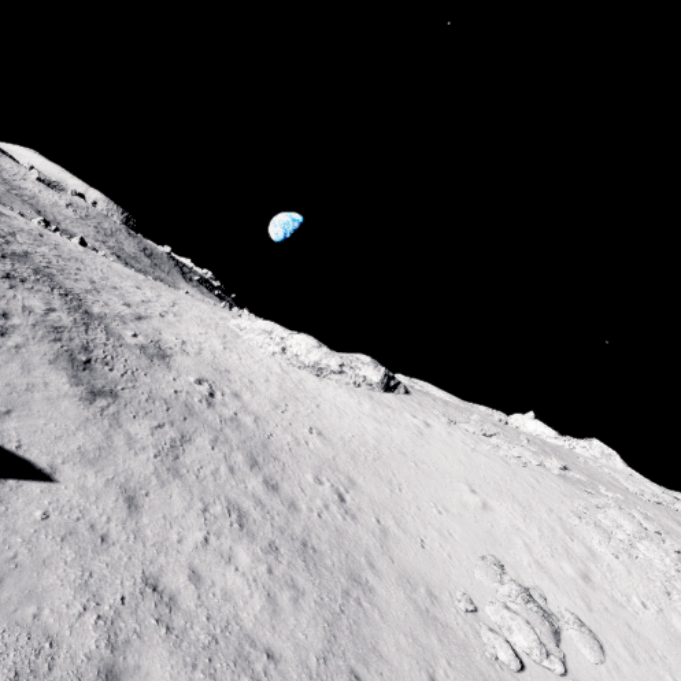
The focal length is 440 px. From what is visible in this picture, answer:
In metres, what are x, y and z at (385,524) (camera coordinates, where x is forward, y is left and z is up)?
(16.71, -1.71, -6.82)

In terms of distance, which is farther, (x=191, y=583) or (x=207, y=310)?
(x=207, y=310)

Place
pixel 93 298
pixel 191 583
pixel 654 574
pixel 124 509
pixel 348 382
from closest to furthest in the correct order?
pixel 191 583 → pixel 124 509 → pixel 654 574 → pixel 93 298 → pixel 348 382

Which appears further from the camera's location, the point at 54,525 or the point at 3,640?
the point at 54,525

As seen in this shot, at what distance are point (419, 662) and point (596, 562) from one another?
43.5 feet

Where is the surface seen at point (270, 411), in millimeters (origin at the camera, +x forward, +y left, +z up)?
(21991, 3402, -3493)

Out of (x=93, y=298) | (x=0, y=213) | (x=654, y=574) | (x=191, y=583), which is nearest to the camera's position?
(x=191, y=583)

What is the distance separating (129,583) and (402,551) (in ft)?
30.6

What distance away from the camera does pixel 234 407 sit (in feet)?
66.8

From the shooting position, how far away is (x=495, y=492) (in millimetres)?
23225

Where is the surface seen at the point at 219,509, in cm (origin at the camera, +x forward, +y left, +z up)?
(1290, 340, -477)

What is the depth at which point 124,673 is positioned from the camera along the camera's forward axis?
738cm

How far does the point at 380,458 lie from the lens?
2220 cm

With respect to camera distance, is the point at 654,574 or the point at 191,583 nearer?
the point at 191,583

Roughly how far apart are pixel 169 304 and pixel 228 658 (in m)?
31.0

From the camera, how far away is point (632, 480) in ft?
117

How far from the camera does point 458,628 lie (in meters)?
13.0

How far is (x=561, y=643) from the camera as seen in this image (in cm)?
1435

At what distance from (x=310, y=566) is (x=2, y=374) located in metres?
10.2

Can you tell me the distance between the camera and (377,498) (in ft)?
60.4

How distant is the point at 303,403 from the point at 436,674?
52.3 ft

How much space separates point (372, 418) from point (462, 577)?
12.7 metres

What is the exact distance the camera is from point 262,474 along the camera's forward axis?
52.2 feet
